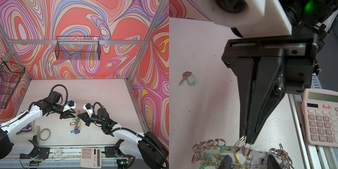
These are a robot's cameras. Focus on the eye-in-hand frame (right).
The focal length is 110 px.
<question>Approach-axis distance from fingertips to the pale mint tag seen at (190, 79), please.</question>
<answer>27.4 centimetres.</answer>
<question>Side offset from my fingertips to the pale mint tag seen at (190, 79)?</question>
<answer>Left by 18.1 centimetres.</answer>
